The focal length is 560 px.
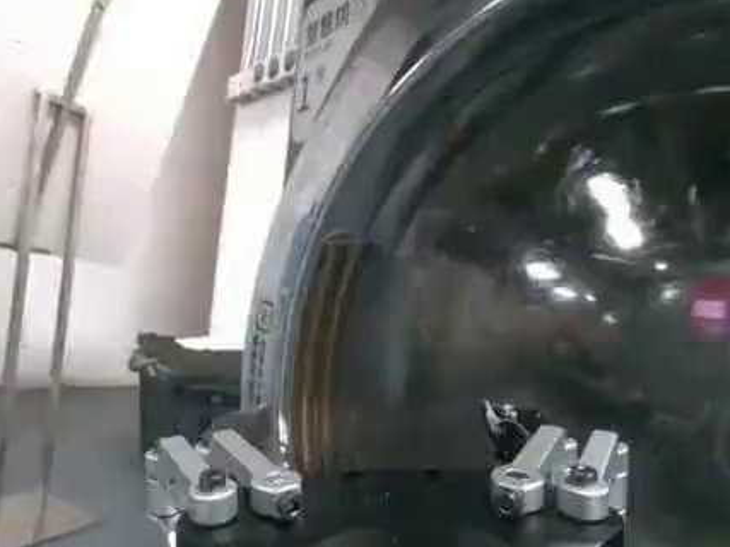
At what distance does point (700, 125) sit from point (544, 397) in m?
0.129

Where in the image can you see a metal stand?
[24, 387]

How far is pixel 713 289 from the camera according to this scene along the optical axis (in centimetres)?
22.8

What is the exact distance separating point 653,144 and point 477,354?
117 millimetres

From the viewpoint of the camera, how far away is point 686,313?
0.231 metres

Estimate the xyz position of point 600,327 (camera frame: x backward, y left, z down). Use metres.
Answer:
(-0.245, -0.103, 0.024)

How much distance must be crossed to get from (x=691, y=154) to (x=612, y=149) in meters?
0.030

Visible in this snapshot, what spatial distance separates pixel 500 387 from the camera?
257 mm

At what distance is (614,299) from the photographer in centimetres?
24.5

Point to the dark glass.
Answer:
(623, 216)

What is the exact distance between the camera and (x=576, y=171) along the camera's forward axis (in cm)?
24.6

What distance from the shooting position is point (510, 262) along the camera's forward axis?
10.12 inches

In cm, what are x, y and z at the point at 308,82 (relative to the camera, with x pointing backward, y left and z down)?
(-43.6, 4.4, -14.9)

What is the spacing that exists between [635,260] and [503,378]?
0.077 m

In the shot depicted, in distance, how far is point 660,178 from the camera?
23.6 centimetres

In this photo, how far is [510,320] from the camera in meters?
0.257
